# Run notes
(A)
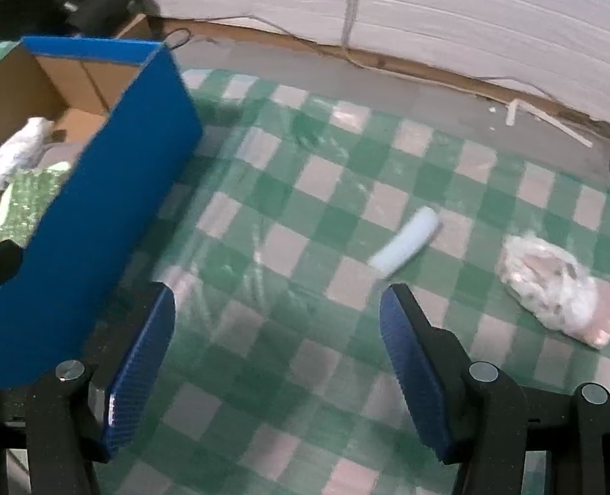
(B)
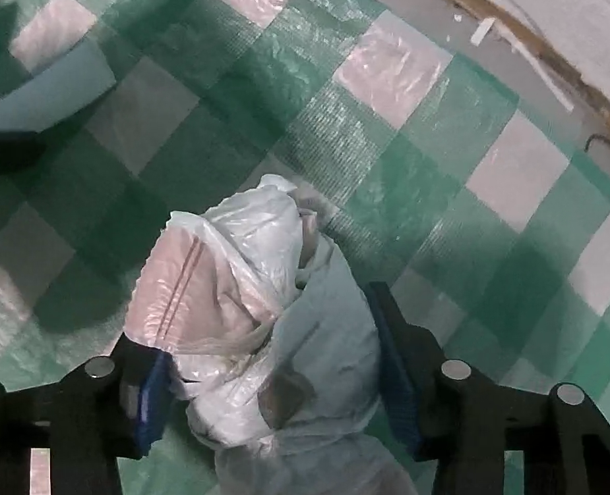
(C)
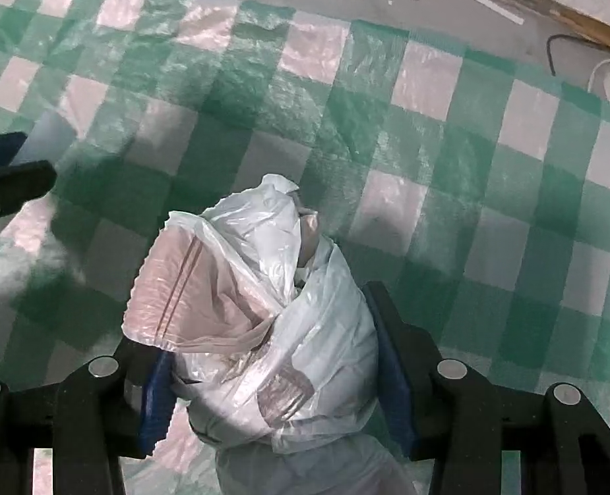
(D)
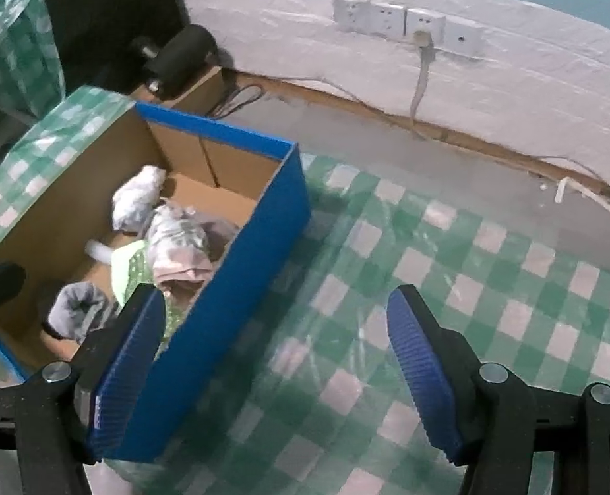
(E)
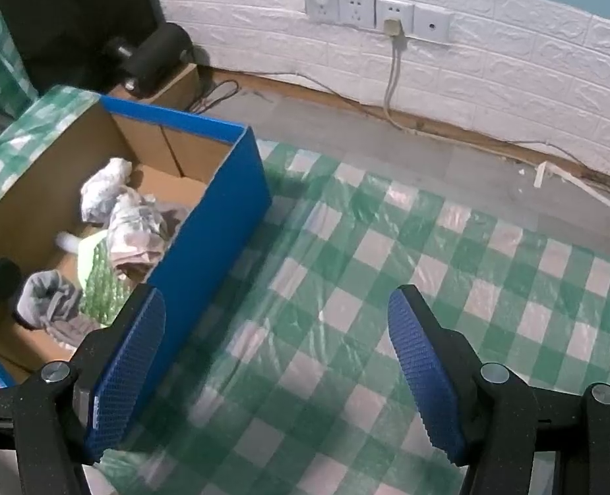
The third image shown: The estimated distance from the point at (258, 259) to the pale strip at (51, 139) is 0.131 m.
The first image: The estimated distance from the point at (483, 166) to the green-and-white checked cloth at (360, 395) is 0.211 m.
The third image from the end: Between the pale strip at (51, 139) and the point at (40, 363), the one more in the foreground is the pale strip at (51, 139).
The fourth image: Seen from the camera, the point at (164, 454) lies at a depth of 0.319 m.
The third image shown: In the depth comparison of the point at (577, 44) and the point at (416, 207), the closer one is the point at (416, 207).
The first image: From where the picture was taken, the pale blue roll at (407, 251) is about 0.301 m away.
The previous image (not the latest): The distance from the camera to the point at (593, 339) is 0.334 m.
